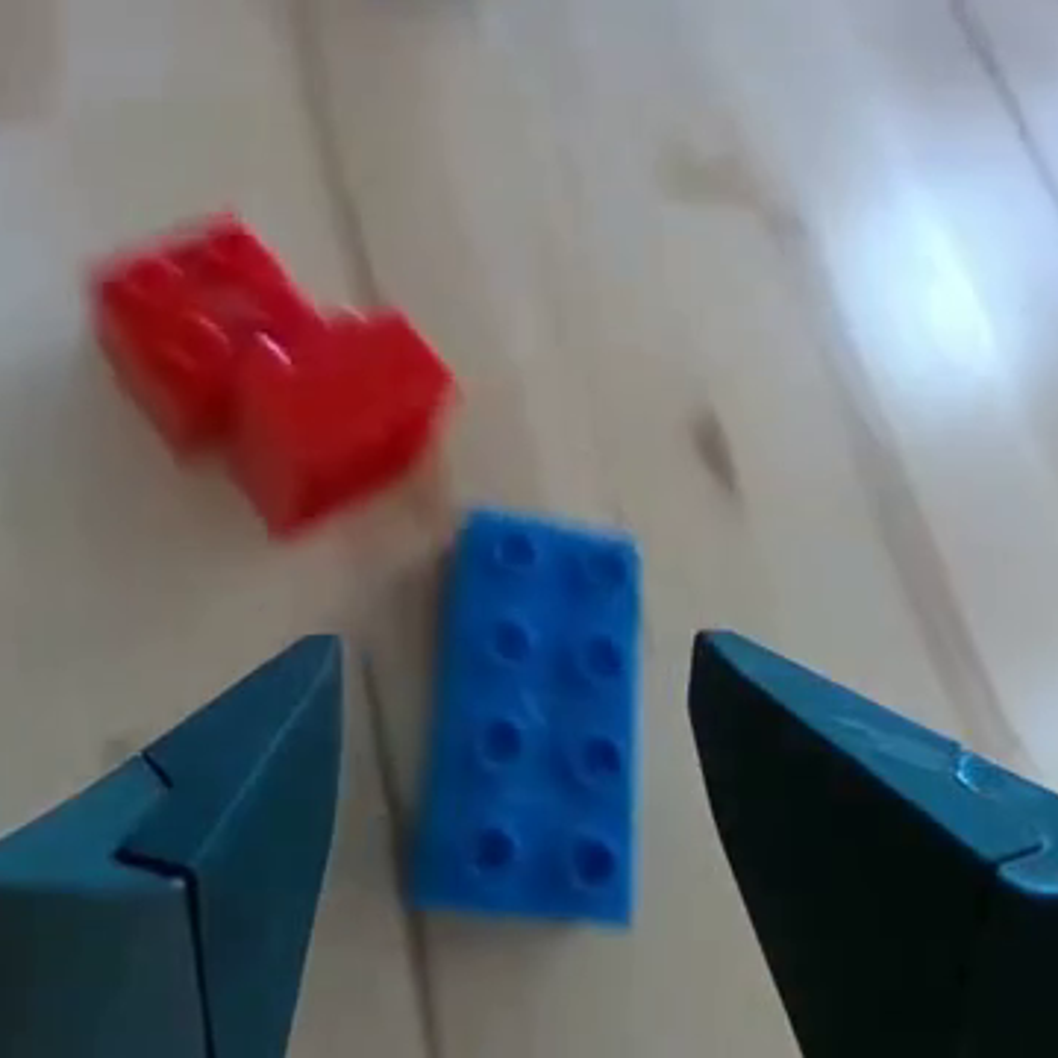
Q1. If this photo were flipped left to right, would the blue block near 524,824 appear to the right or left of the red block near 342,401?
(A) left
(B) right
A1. A

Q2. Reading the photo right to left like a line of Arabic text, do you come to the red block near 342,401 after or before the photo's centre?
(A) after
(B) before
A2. A

